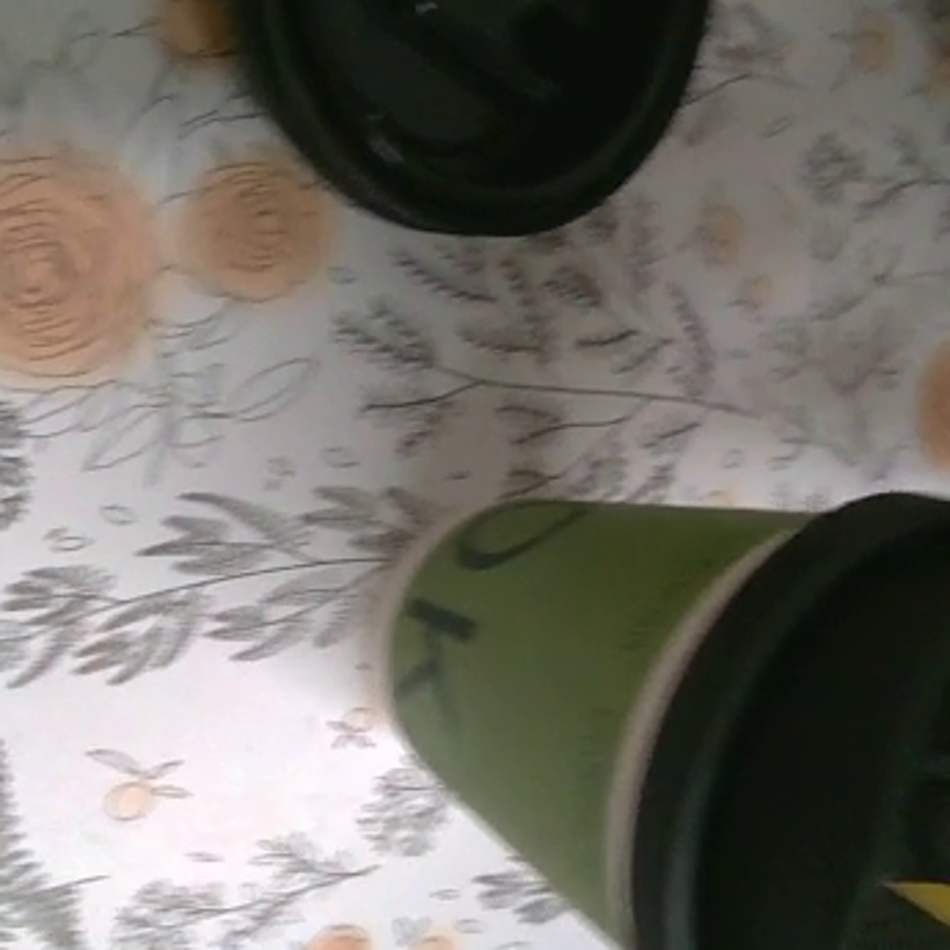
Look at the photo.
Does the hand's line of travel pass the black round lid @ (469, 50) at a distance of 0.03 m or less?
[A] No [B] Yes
[A] No
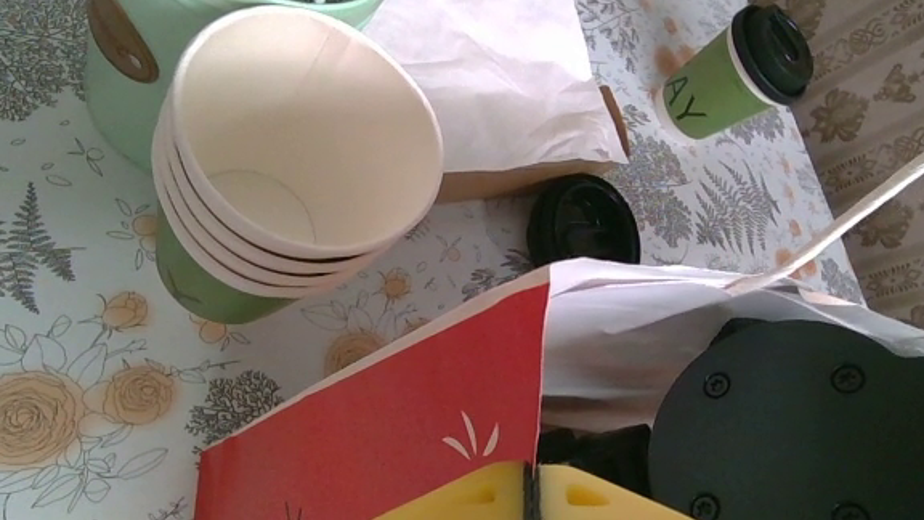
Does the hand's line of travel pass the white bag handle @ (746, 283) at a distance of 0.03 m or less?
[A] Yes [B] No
[B] No
